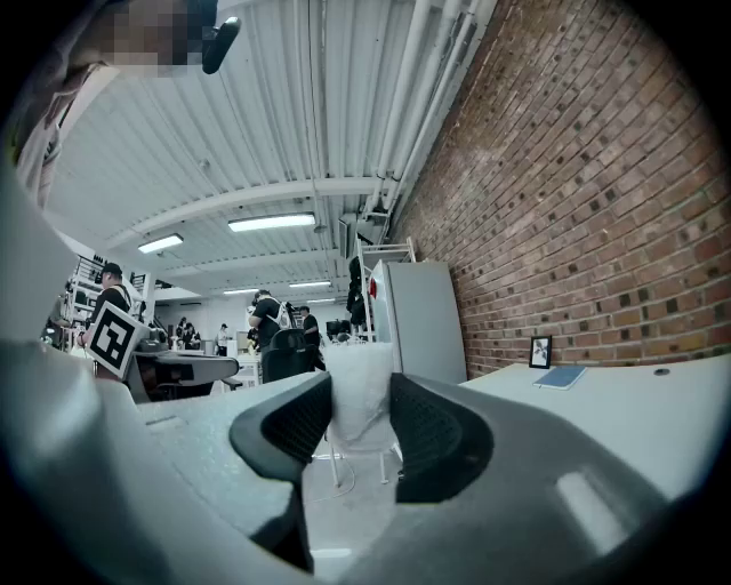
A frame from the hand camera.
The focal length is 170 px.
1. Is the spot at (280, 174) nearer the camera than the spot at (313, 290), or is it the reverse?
the spot at (280, 174)
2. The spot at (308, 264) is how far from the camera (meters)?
3.82 m
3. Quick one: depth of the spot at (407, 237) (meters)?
2.11 m
